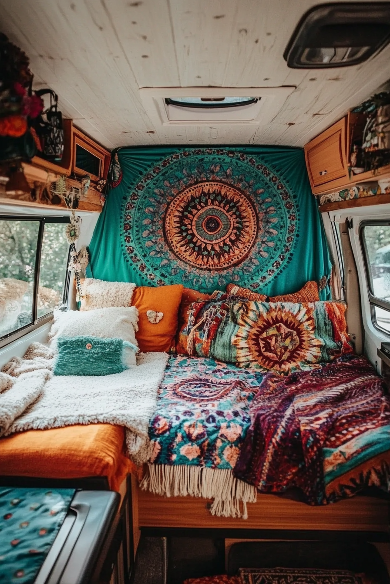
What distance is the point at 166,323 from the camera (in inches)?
117

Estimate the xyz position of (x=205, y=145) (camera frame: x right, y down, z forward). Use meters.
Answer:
(0.08, -1.21, 3.15)

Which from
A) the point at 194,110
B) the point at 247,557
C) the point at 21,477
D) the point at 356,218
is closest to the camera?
the point at 21,477

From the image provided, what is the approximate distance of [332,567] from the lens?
199 cm

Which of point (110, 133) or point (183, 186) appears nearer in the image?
point (110, 133)

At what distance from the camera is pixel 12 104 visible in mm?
1296

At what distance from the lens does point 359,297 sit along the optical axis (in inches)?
117

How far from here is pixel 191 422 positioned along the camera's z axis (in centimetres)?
202

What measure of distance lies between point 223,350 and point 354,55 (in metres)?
1.94

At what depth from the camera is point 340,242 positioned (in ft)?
9.91

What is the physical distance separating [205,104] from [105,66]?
0.95 m

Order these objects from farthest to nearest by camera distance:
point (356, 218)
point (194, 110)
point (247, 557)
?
point (356, 218), point (194, 110), point (247, 557)

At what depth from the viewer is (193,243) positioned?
3.25m

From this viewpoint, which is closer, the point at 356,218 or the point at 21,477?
the point at 21,477

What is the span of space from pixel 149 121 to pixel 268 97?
0.83 meters

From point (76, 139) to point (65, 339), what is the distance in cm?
128

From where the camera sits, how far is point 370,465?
183cm

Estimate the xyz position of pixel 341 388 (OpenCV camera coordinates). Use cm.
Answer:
(88, 58, 229)

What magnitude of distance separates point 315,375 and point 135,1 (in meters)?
2.22

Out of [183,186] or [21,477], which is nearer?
[21,477]

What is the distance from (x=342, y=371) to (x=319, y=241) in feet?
3.69

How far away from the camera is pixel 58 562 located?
1.13 metres

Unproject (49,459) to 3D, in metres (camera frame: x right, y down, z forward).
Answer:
(-0.65, 0.75, 1.70)
